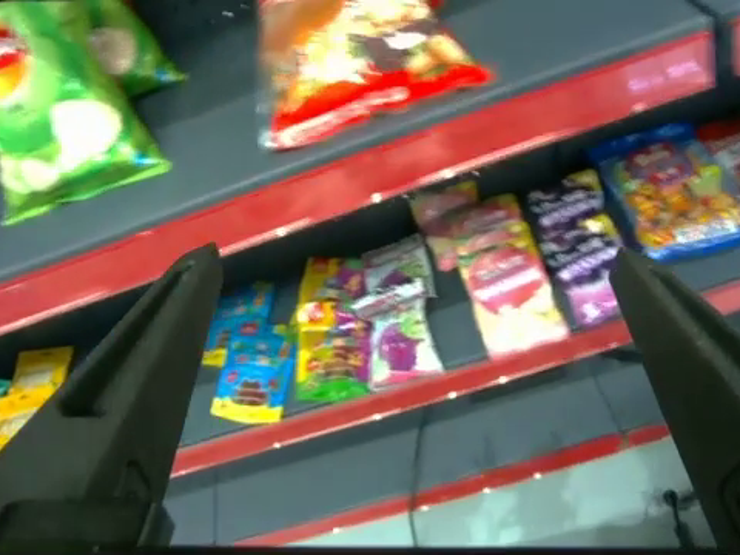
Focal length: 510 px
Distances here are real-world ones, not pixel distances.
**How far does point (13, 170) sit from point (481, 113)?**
~41.0 centimetres.

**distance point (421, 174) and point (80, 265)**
~29.5 centimetres.

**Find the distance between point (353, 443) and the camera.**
~109.3 centimetres.

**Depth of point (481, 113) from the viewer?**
~37.9 centimetres.

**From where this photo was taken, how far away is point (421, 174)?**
~39.6 centimetres.

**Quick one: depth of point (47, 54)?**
~43.8 centimetres.

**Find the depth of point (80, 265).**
~43.7 centimetres.

